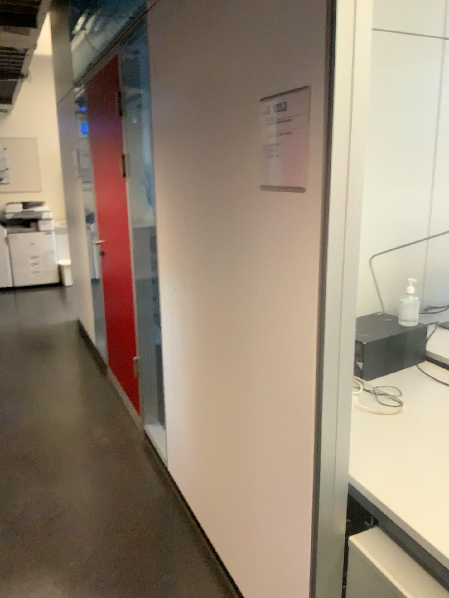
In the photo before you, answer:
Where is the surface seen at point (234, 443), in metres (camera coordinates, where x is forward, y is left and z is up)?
(1.64, -0.03, -0.50)

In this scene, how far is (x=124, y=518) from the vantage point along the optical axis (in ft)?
7.47

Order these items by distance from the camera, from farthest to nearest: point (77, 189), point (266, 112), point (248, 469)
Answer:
1. point (77, 189)
2. point (248, 469)
3. point (266, 112)

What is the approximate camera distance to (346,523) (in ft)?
4.25

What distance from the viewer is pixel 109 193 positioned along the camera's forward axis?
113 inches

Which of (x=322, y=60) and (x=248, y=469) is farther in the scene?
(x=248, y=469)

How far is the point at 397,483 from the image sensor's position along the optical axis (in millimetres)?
1312

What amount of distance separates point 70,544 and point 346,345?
164cm

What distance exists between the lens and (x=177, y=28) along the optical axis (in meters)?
1.69

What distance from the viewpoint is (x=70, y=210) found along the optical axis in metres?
4.20

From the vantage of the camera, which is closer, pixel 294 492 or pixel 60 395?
pixel 294 492

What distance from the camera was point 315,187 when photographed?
110 centimetres

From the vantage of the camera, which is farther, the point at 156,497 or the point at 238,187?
the point at 156,497

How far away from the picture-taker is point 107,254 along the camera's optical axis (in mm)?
3082

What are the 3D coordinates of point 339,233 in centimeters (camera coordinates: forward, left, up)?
(109, -25, 13)

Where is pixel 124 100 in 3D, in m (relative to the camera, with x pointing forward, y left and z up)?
(2.46, 0.49, 0.94)

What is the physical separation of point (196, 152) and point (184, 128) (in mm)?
131

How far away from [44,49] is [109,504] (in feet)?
9.36

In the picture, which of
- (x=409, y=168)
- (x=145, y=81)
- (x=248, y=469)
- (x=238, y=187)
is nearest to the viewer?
(x=238, y=187)

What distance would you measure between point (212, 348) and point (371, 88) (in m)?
1.53

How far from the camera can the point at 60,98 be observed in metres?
3.92

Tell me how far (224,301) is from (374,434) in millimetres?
626

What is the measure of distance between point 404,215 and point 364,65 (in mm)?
1756
